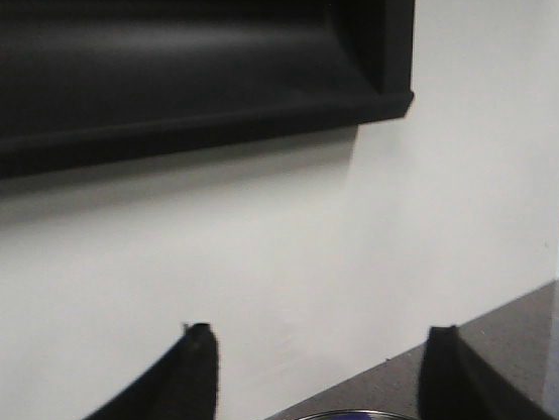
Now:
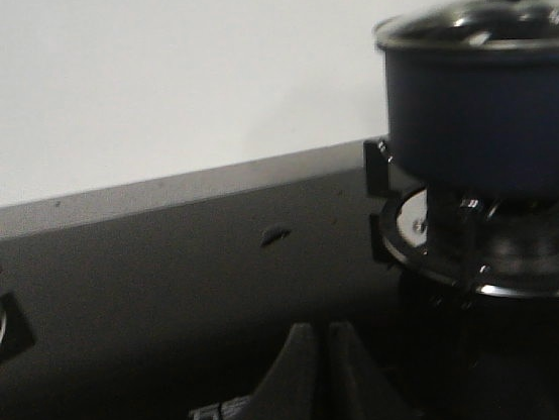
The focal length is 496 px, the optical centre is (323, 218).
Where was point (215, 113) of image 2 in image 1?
out of view
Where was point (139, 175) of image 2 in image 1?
out of view
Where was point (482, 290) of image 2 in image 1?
out of view
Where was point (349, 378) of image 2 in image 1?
on the gripper
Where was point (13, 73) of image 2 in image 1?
out of view
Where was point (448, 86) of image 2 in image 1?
out of view
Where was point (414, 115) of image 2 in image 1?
out of view
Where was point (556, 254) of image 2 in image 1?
out of view
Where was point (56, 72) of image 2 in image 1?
out of view
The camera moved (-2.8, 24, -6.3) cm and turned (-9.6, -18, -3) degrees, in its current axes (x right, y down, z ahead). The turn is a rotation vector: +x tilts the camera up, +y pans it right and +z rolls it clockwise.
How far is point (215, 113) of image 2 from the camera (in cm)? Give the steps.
Same point in image 1: out of view, so can't triangulate
Estimated depth ≈ 54.3 cm
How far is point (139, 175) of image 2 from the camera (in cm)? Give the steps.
Same point in image 1: out of view, so can't triangulate
Estimated depth ≈ 55.0 cm
